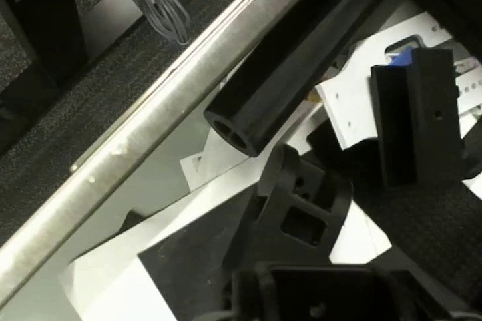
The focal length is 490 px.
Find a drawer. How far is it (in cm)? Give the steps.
Position in the image: (25, 249)
Endpoints: (35, 212), (65, 240)
Size in pixels = √((65 − 35)² + (240 − 212)²) = 41 px
True size ≈ 1.7 cm
Depth = focal length × true size / size in pixels = 490 × 1.7 / 41 = 20.3 cm
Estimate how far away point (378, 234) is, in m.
0.32
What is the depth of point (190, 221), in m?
0.29
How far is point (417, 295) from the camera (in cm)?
14.7
